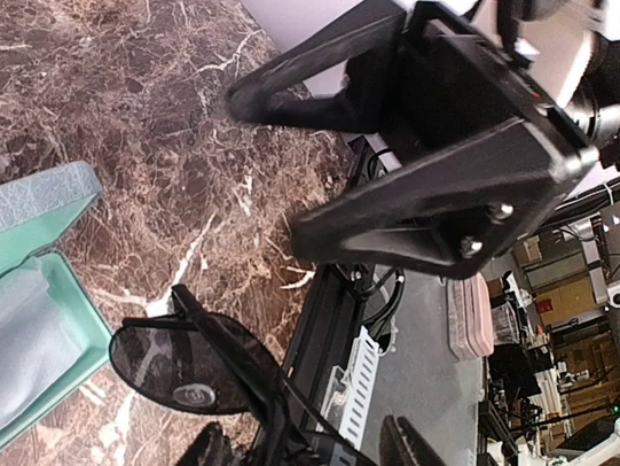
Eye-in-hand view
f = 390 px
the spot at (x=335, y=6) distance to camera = 51 centimetres
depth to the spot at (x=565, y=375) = 384 centimetres
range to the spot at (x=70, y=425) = 16 centimetres
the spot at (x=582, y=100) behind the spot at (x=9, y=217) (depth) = 4 centimetres
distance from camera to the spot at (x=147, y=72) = 30 centimetres
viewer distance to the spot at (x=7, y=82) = 19 centimetres
